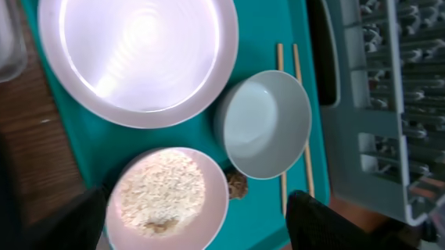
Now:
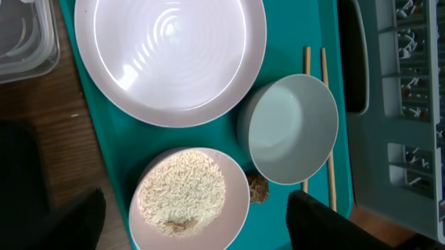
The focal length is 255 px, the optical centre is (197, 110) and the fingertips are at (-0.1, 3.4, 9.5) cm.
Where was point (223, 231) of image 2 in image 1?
[204, 229]
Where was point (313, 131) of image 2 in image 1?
[287, 125]
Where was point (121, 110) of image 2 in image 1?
[94, 114]
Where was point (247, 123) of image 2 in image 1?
[222, 121]
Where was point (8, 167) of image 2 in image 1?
out of view
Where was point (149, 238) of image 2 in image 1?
[129, 241]
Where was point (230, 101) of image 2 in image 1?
[205, 100]
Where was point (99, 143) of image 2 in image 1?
[73, 148]
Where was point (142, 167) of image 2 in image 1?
[119, 170]
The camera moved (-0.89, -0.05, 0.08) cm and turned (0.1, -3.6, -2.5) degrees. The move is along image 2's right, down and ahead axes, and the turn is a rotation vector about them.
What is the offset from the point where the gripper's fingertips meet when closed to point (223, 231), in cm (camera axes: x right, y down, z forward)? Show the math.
Same point in image 1: (204, 229)
Lens distortion: small
Corrected for the turn = (204, 229) rotated by (-0.1, 3.6, 2.5) degrees = (215, 230)
Shift in x = 215 − 223 = -8 px, too small to triangulate
Estimated depth ≈ 26.4 cm
Right of the camera ≈ 2.7 cm
Down from the camera ≈ 12.7 cm
Offset = (right, down, depth) − fingertips = (2.7, 12.7, 26.4) − (-0.1, 3.4, 9.5) = (2.8, 9.3, 16.9) cm
If I closed now, would that point be between the fingertips? no
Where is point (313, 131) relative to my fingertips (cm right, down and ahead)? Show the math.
Same point in image 1: (287, 125)
Lens distortion: small
Corrected for the turn = (287, 125) rotated by (-0.1, 3.6, 2.5) degrees = (305, 130)
Shift in x = 305 − 313 = -8 px, too small to triangulate
Estimated depth ≈ 30.7 cm
Right of the camera ≈ 14.1 cm
Down from the camera ≈ 2.6 cm
Offset = (right, down, depth) − fingertips = (14.1, 2.6, 30.7) − (-0.1, 3.4, 9.5) = (14.2, -0.8, 21.2) cm
If I closed now, would that point be between the fingertips? no
